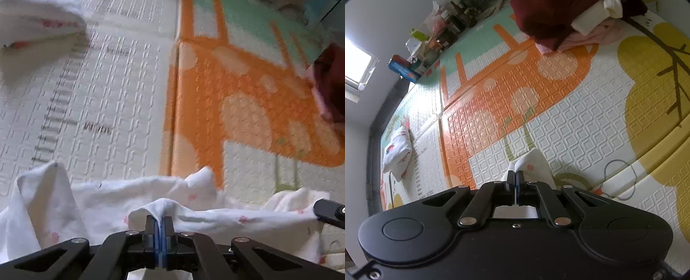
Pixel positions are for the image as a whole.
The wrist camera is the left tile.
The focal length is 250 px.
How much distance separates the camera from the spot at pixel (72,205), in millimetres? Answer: 176
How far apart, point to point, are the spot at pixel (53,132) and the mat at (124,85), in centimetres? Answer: 9.5
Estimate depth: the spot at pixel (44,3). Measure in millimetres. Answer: 232
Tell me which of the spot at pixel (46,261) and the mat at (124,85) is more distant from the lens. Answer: mat at (124,85)
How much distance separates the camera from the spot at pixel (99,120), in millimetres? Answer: 241
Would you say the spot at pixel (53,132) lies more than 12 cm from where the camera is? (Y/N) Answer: Y
